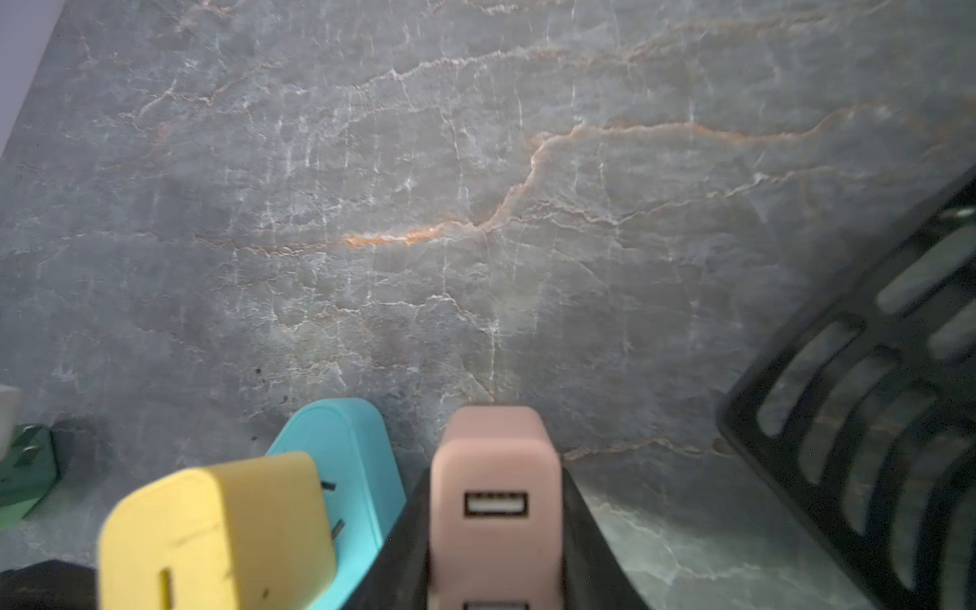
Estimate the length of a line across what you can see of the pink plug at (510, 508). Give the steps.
Physical span ≈ 2.6 cm
Opposite edges: (430, 508), (561, 508)
Span in the image = 561 − 430 = 131 px
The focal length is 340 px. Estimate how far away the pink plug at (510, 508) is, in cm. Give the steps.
Distance = focal length × physical span / span in the image = 340 × 2.6 / 131 = 6.7 cm
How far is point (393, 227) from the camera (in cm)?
16.1
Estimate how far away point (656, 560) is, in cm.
11.1
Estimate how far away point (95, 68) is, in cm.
27.1
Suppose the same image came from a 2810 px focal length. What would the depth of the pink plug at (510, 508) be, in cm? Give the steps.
Distance = focal length × physical span / span in the image = 2810 × 2.6 / 131 = 55.8 cm
